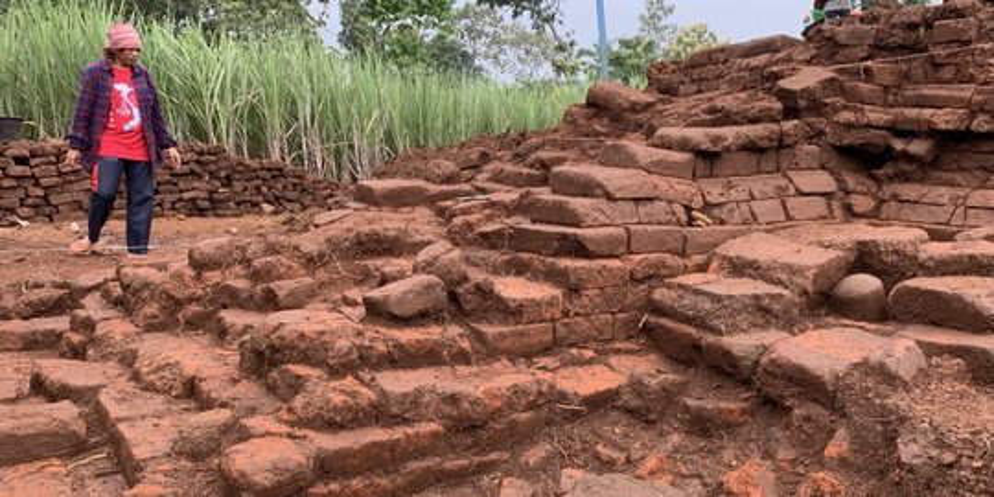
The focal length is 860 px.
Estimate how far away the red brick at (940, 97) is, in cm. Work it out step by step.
Edge pixels: (896, 96), (973, 96)
Actual size ≈ 35.4 cm
Size in the image = 973 - 896 = 77 px
Depth = focal length * actual size / size in the image = 860 * 35.4 / 77 = 395.4 cm
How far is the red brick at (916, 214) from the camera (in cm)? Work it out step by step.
Edge pixels: (880, 210), (952, 215)
Actual size ≈ 32.4 cm
Size in the image = sqrt((952 - 880)^2 + (215 - 210)^2) = 72 px
Depth = focal length * actual size / size in the image = 860 * 32.4 / 72 = 387.0 cm
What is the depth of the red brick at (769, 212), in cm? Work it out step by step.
Edge pixels: (751, 211), (784, 211)
Actual size ≈ 14.9 cm
Size in the image = 784 - 751 = 33 px
Depth = focal length * actual size / size in the image = 860 * 14.9 / 33 = 388.3 cm
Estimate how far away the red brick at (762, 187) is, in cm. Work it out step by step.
Edge pixels: (731, 190), (791, 185)
Actual size ≈ 27.3 cm
Size in the image = sqrt((791 - 731)^2 + (190 - 185)^2) = 60 px
Depth = focal length * actual size / size in the image = 860 * 27.3 / 60 = 391.3 cm
